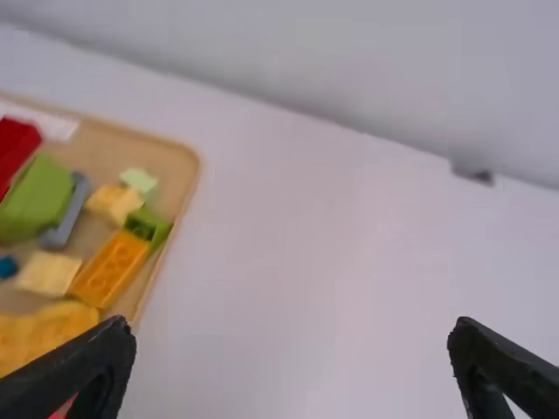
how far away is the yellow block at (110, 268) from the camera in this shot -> 28.6 centimeters
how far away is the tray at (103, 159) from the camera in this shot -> 36.5 centimeters
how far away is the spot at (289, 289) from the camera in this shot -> 33.3 centimeters
